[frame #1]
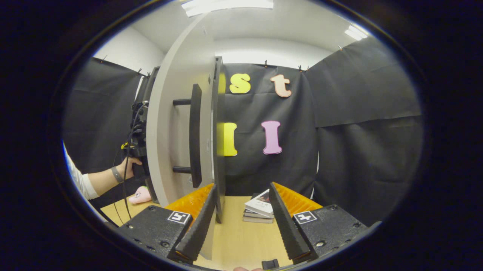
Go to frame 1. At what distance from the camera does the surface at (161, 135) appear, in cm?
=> 10.2
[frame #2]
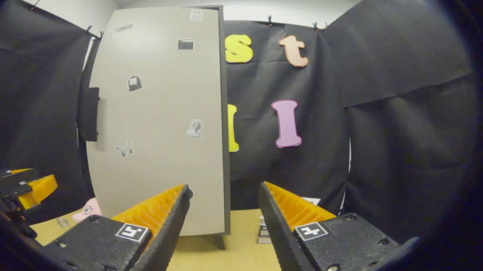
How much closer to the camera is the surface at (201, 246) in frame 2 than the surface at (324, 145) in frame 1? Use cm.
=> 30.2
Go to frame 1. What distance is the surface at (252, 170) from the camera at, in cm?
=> 85.3
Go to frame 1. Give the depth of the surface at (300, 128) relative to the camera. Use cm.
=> 85.6
